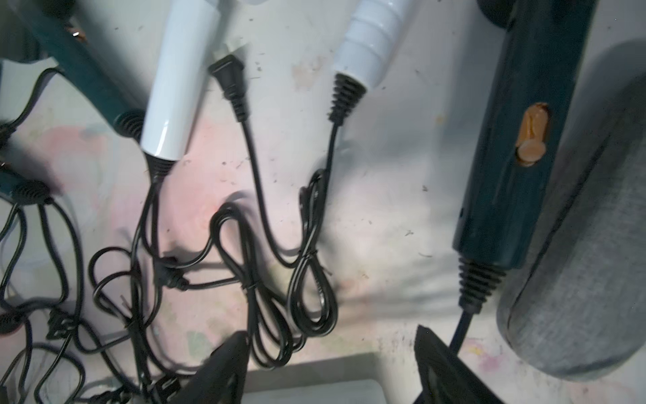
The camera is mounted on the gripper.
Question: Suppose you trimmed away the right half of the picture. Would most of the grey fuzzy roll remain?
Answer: no

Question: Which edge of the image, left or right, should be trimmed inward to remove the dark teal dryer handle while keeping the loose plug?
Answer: right

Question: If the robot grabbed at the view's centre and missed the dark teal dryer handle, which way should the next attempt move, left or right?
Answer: right

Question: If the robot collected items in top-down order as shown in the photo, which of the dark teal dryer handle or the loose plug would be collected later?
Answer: the dark teal dryer handle

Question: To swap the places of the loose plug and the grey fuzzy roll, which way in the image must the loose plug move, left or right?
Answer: right

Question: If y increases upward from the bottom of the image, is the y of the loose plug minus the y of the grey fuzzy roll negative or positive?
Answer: positive

